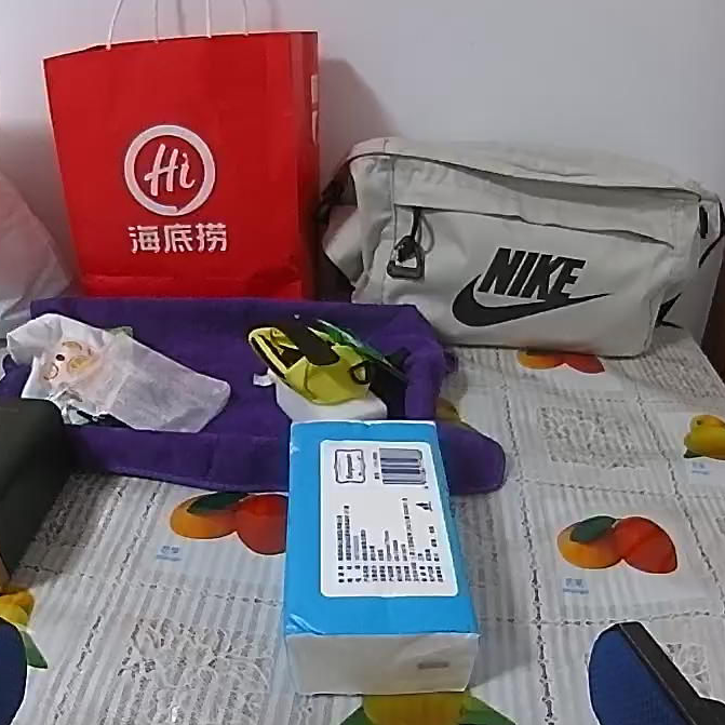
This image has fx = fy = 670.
[request] Suppose a fan blew on the purple fuzzy cloth at pixel 238,451 from the side that faces away from the centre of the picture. Which way would it get pushed, left or right?
[reply] right
[request] Would pulling the purple fuzzy cloth at pixel 238,451 to the left bring it closer to the centre of the photo?
[reply] no
